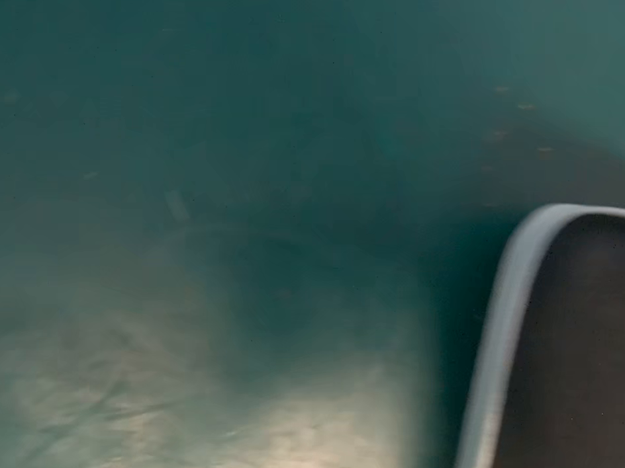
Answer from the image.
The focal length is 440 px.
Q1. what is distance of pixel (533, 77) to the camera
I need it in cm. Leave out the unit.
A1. 13.4

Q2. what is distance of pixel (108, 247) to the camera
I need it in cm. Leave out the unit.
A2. 13.2

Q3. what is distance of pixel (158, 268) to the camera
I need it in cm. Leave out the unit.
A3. 13.3

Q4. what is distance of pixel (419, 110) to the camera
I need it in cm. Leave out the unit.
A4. 13.4

